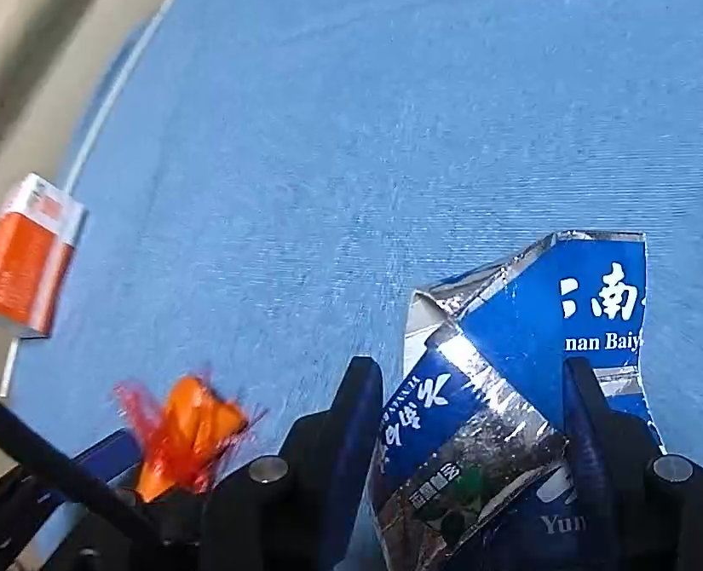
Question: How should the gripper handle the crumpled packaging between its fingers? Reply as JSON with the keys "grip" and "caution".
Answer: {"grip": "Close gently on the packaging and lift it slowly", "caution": "It is thin and creased, so squeezing hard could crush or tear it"}

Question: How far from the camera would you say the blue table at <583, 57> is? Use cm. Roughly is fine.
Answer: About 20 cm from the camera.

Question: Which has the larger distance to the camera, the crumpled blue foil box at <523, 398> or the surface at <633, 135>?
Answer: That's the surface at <633, 135>.

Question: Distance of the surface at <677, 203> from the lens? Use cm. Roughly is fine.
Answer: 15 cm or so.

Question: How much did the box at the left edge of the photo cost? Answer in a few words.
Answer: Can't tell from the photo.

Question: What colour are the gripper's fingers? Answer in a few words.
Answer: Black.

